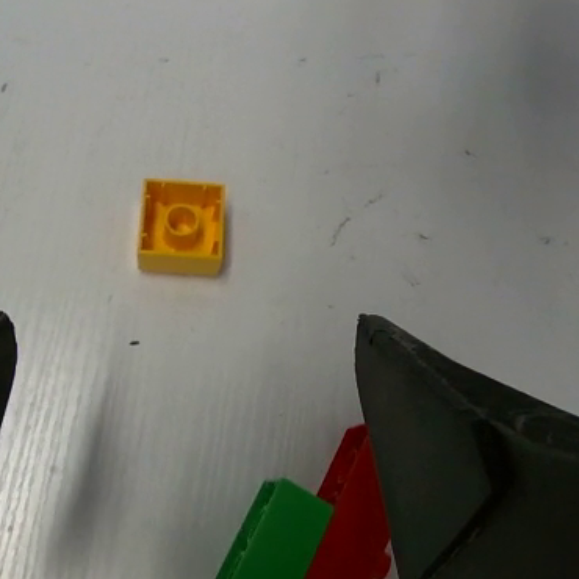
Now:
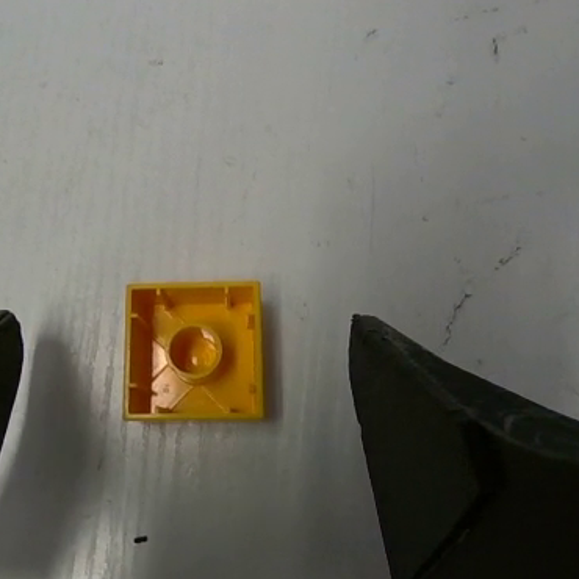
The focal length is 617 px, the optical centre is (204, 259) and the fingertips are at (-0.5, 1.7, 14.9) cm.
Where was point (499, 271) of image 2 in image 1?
[368, 207]
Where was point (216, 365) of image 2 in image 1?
[194, 230]
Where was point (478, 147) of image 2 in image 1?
[361, 135]
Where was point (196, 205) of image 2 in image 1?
[184, 149]
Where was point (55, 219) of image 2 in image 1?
[91, 148]
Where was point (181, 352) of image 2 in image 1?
[174, 220]
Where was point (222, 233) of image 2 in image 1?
[200, 167]
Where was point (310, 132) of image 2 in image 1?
[259, 114]
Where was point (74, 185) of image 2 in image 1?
[105, 129]
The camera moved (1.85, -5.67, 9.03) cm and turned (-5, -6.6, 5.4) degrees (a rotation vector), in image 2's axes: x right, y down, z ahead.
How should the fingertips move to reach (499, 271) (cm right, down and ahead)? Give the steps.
In image 1: (368, 207)
Lens distortion: small
With the camera's turn undone = (368, 207) rotated by (5, 6.6, -5.4) degrees = (441, 130)
Shift in y = 130 − 271 = -141 px
Pixels from centre = 130 − 259 = -129 px
Depth = (focal length × move down − pixels from centre × move ahead) ÷ shift = (617 × (-5.67) − (-129) × 9.03) ÷ (-141) = (-3498.39 − (-1164.87)) ÷ (-141) = -2333.52 ÷ (-141) = 16.5 cm
Right of the camera = (x − centre x) × depth ÷ focal length = (499 − 204) × 16.5 ÷ 617 = 7.9 cm
Down from the camera = (y − centre y) × depth ÷ focal length = (271 − 259) × 16.5 ÷ 617 = 0.3 cm
From the fingertips = (right, down, depth) − fingertips = (7.9, 0.3, 16.5) − (-0.5, 1.7, 14.9) = (8.4, -1.4, 1.6) cm
Would closing now pinch that exact spot? no
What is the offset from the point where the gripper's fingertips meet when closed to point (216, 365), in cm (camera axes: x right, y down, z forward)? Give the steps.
In image 1: (194, 230)
Lens distortion: small
With the camera's turn undone = (194, 230) rotated by (5, 6.6, -5.4) degrees = (260, 173)
Shift in y = 173 − 365 = -192 px
Pixels from centre = 173 − 259 = -86 px
Depth = (focal length × move down − pixels from centre × move ahead) ÷ shift = (617 × (-5.67) − (-86) × 9.03) ÷ (-192) = (-3498.39 − (-776.58)) ÷ (-192) = -2721.81 ÷ (-192) = 14.2 cm
Right of the camera = (x − centre x) × depth ÷ focal length = (216 − 204) × 14.2 ÷ 617 = 0.3 cm
Down from the camera = (y − centre y) × depth ÷ focal length = (365 − 259) × 14.2 ÷ 617 = 2.4 cm
From the fingertips = (right, down, depth) − fingertips = (0.3, 2.4, 14.2) − (-0.5, 1.7, 14.9) = (0.8, 0.7, -0.7) cm
Would closing now pinch that exact spot? yes
